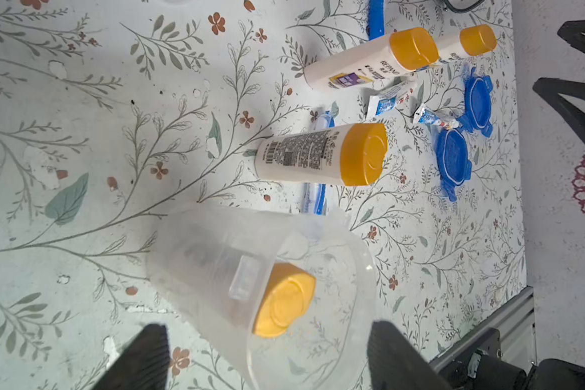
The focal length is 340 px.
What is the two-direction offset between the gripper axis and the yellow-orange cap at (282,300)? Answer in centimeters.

0.2 right; 4.1 down

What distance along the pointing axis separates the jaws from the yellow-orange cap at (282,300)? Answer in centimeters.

4.8

